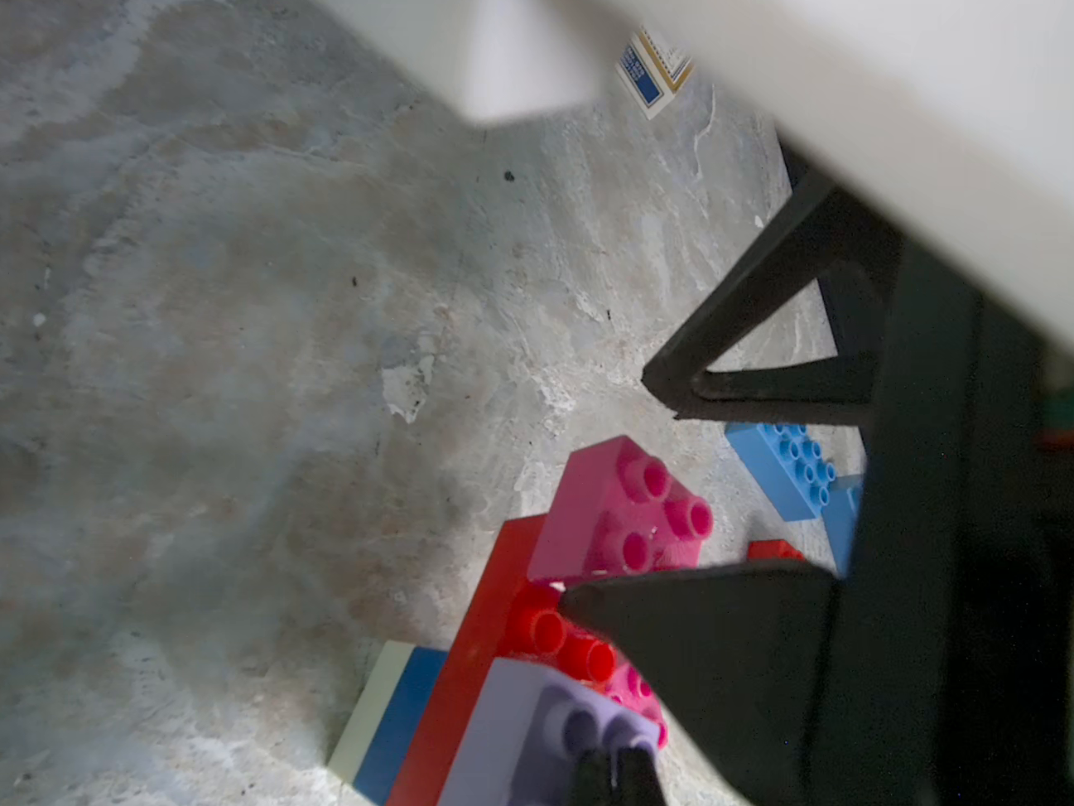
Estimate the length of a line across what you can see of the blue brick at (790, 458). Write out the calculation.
True size ≈ 3.6 cm
Edge pixels: (757, 482), (815, 441)
Size in pixels = √((815 − 757)² + (482 − 441)²) = 71 px
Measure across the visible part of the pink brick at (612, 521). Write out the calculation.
True size ≈ 3.5 cm
Edge pixels: (554, 499), (698, 554)
Size in pixels = √((698 − 554)² + (554 − 499)²) = 154 px
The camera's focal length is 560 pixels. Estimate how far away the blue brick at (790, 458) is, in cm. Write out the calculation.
Distance from the camera = focal length × true size ÷ size in pixels = 560 × 3.6 ÷ 71 = 28.4 cm
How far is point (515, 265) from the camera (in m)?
0.203
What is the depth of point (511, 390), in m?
0.194
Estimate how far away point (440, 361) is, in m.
0.178
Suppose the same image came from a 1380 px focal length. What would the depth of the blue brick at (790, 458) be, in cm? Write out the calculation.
Distance from the camera = focal length × true size ÷ size in pixels = 1380 × 3.6 ÷ 71 = 70.0 cm
